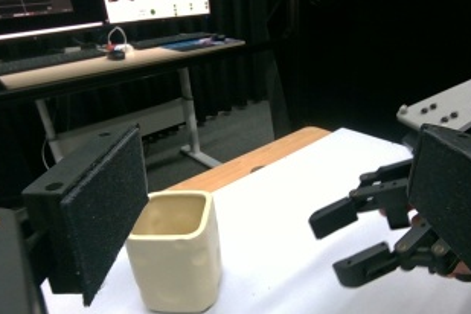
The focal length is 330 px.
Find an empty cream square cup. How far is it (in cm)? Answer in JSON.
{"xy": [176, 250], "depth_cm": 30.4}
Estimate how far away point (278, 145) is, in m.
0.750
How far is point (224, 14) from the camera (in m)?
2.472
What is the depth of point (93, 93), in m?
1.906
